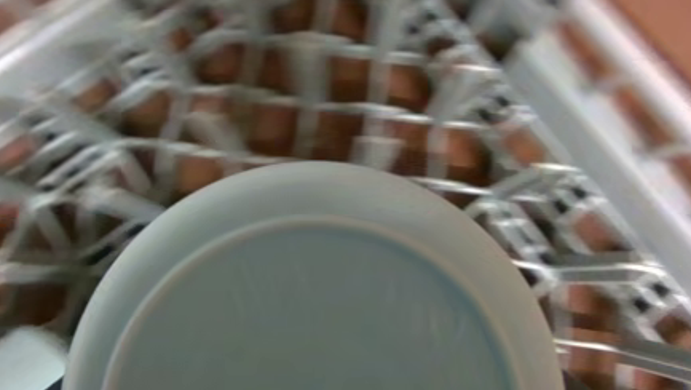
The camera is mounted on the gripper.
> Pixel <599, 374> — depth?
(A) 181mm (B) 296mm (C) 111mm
B
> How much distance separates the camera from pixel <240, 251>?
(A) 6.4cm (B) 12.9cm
A
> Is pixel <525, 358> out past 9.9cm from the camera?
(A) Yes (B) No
B
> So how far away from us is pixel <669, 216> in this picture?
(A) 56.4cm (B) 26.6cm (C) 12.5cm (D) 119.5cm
B
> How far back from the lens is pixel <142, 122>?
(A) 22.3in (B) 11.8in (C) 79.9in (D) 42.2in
B
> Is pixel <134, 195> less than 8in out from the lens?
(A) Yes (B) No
B
